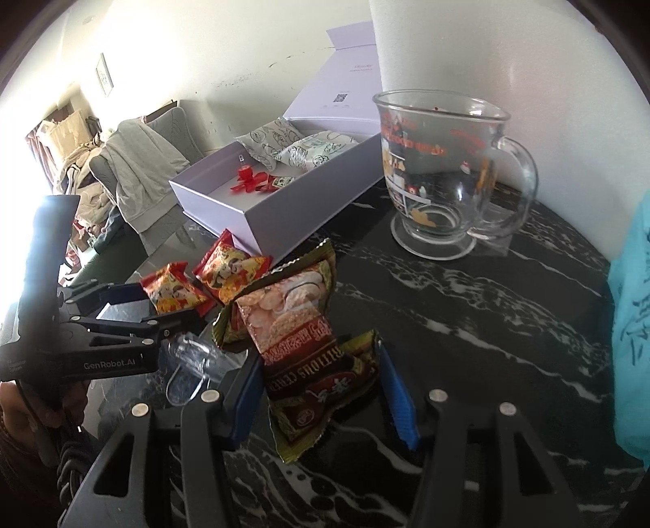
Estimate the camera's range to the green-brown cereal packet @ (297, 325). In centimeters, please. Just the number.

10.8

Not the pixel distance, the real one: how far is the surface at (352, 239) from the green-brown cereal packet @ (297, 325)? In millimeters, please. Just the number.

127

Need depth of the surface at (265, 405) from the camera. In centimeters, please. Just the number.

13.6

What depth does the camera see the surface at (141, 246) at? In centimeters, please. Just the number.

75.9

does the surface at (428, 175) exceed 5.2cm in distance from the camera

yep

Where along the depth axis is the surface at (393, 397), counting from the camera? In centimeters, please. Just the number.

8.9

